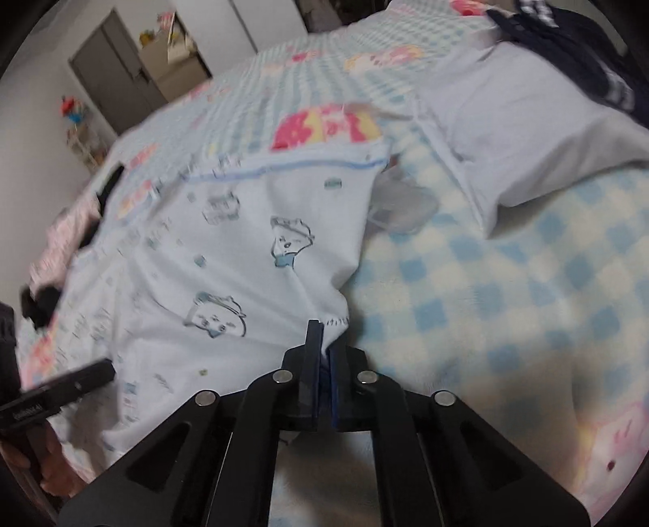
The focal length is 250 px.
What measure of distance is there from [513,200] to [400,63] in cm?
33.4

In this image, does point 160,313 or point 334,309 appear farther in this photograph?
point 160,313

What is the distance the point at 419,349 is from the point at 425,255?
0.152 ft

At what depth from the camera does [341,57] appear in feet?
1.269

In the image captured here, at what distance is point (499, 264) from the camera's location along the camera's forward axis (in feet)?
0.323

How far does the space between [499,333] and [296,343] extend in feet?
0.299

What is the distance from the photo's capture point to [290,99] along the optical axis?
0.305m

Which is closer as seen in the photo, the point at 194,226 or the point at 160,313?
the point at 160,313

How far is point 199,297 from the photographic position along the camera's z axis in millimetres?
145

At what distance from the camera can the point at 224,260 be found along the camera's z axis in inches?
6.11

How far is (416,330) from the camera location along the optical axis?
0.322ft

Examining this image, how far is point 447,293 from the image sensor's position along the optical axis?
0.333 feet

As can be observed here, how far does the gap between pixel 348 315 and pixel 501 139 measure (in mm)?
124

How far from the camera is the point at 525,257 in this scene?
0.314 ft

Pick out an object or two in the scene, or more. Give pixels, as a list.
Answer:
- dark garment (576, 45)

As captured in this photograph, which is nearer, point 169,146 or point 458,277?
point 458,277

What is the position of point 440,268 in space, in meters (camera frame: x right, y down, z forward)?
(0.055, 0.001, 0.109)

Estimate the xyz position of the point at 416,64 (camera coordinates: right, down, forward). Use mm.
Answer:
(134, -288, 252)
